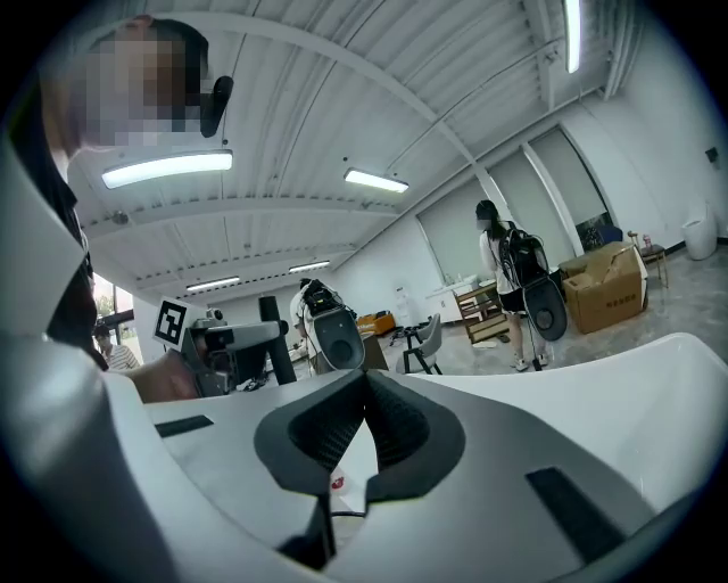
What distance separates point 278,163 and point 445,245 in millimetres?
3442

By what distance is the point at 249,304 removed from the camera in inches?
190.95

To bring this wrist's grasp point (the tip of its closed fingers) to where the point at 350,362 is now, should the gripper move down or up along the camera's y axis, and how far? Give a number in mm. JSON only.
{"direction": "down", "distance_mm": 492}

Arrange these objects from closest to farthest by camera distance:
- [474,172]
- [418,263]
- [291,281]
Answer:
1. [474,172]
2. [418,263]
3. [291,281]

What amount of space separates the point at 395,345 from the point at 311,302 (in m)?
2.754

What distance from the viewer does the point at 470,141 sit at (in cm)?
214.4

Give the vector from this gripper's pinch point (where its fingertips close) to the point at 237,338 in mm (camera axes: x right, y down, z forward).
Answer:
(-154, 12, 78)

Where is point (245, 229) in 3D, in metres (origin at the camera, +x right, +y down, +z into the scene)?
(-2.103, -1.023, 2.592)

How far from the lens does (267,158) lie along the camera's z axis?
5.022 feet

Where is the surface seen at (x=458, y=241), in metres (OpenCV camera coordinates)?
(2.001, -0.968, 3.326)

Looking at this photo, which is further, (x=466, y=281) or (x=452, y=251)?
(x=452, y=251)

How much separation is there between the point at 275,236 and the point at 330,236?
4.660 ft

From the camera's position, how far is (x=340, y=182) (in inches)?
97.05

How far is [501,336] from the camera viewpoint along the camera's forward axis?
192.8 centimetres

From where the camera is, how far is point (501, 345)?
5.756 feet

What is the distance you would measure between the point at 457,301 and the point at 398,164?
7.686 ft

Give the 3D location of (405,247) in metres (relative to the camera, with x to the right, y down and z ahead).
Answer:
(1.031, -1.009, 4.219)

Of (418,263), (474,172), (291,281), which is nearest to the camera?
(474,172)

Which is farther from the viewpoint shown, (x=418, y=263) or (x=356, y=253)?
(x=356, y=253)

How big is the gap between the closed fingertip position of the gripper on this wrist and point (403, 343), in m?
3.688

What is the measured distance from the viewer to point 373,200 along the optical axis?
3338 mm

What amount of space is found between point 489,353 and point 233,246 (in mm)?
4547

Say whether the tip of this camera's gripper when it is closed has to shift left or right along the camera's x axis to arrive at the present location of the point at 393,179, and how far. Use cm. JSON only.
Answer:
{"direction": "right", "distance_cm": 42.3}

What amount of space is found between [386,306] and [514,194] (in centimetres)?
414.9

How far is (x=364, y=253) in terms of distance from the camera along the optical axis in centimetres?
528.5

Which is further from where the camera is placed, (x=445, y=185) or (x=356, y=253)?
(x=356, y=253)

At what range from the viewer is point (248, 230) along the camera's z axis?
8.726 ft
